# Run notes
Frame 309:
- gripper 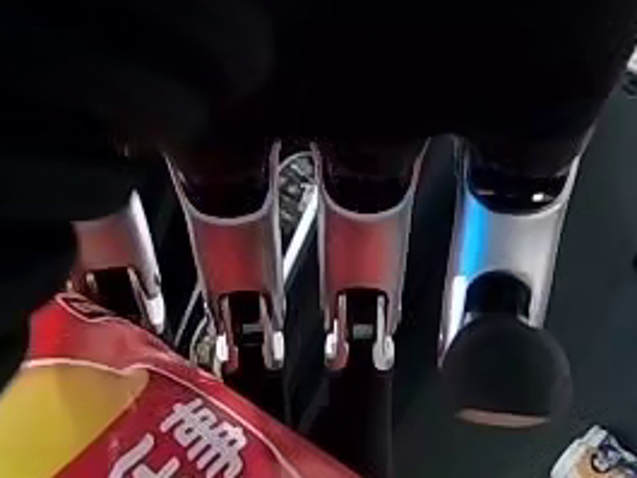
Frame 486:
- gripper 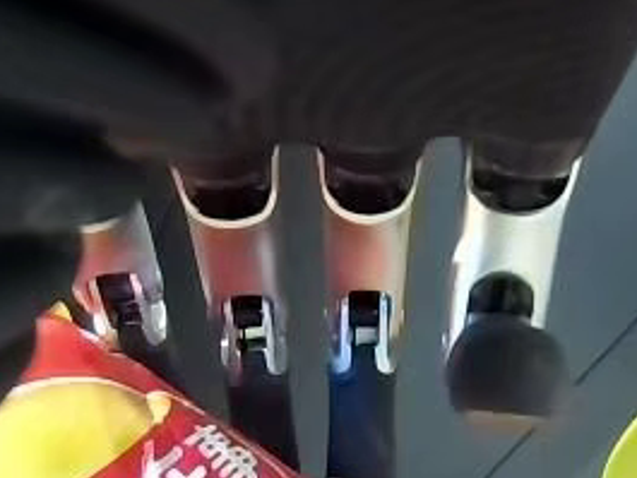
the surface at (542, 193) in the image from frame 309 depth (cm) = 11.8
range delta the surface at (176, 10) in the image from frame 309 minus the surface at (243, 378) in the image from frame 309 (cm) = -8.6
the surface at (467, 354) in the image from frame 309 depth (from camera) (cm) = 11.6
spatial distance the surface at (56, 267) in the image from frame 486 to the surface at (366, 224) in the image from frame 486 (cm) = 6.9
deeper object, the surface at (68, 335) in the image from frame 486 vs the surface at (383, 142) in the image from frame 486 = surface at (68, 335) in the image from frame 486
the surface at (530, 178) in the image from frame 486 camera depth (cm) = 11.6
